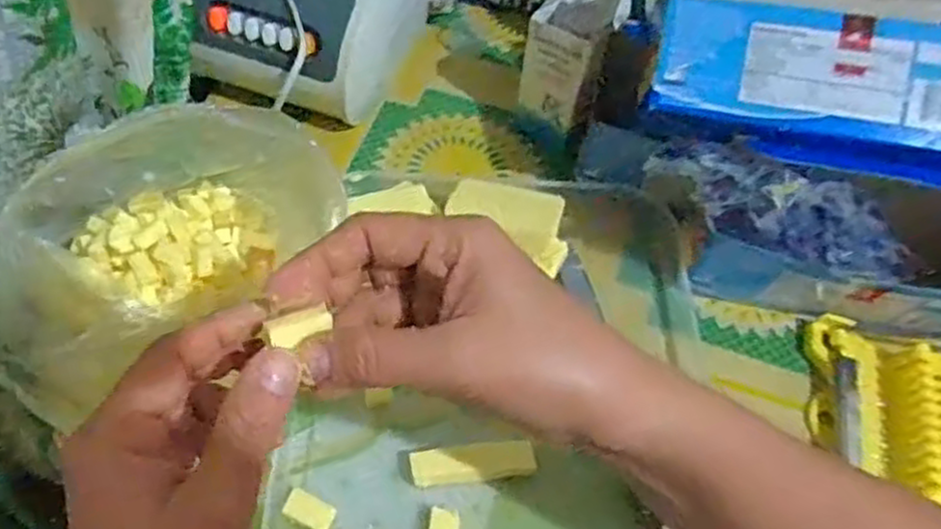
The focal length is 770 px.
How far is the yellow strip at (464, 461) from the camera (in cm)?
42.0
